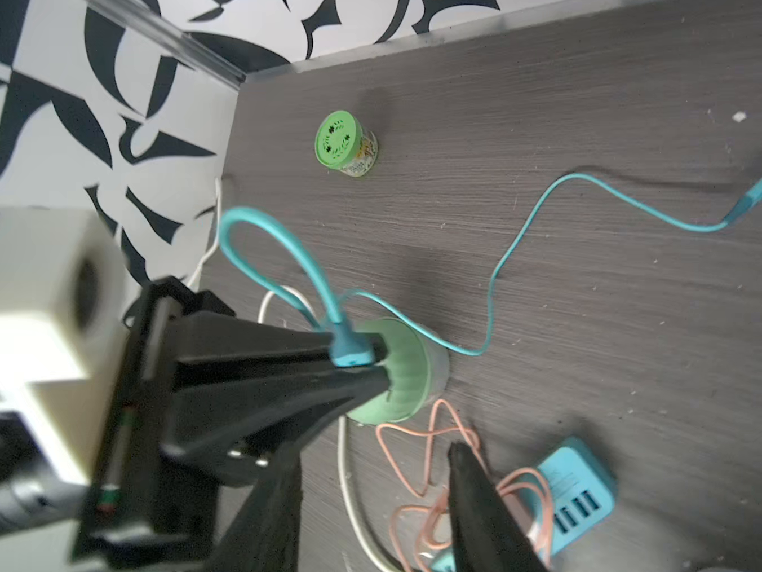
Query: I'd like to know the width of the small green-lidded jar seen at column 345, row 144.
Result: 83 mm
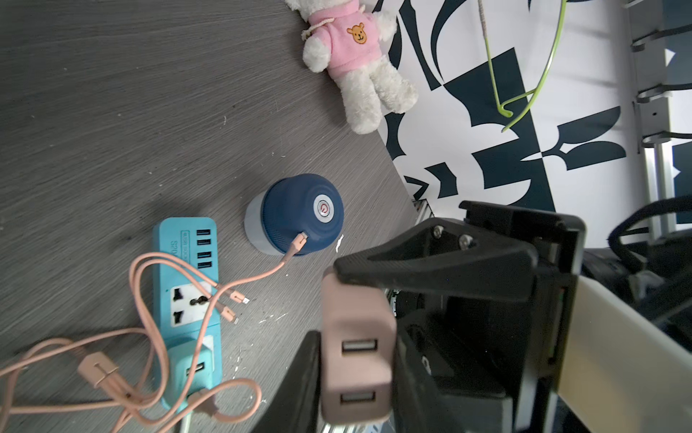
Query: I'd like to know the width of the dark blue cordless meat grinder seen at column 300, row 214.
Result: 82 mm
